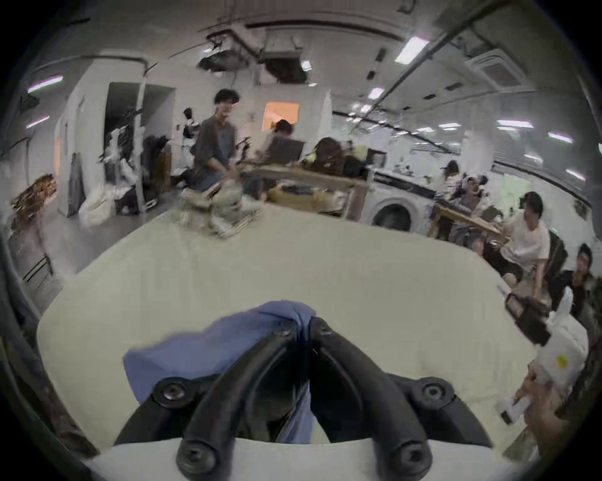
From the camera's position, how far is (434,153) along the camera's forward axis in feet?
17.650

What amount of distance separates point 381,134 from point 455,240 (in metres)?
5.981

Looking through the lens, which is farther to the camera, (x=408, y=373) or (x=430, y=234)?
(x=430, y=234)

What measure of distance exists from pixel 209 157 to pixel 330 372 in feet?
5.120

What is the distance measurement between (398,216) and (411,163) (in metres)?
6.655

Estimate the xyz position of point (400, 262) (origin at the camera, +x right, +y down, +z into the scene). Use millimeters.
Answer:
(394, 85, 636)

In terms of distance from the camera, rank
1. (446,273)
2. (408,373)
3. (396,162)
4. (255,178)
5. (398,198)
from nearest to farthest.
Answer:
(408,373), (446,273), (398,198), (255,178), (396,162)

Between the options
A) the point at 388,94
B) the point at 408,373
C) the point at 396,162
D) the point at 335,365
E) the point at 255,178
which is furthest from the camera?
the point at 396,162

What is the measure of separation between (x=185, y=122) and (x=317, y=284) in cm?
370.9

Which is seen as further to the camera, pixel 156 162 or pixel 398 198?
pixel 156 162

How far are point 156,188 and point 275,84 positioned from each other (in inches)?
204.01

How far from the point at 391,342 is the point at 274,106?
21.525 ft

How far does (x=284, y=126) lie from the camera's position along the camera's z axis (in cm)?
163.6

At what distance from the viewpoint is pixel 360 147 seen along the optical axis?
638.5 cm

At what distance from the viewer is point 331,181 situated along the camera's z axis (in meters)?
1.227

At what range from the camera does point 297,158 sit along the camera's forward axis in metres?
1.451

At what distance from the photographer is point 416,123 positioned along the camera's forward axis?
5.400 metres

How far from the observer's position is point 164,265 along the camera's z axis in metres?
0.411

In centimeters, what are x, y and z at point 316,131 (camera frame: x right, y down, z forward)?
(49.1, -359.0, 515.9)

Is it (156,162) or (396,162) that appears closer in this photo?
(156,162)

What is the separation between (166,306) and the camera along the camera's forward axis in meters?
0.310

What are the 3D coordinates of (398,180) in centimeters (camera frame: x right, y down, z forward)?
(71.3, -44.2, 113.7)

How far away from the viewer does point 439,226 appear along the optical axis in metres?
1.949
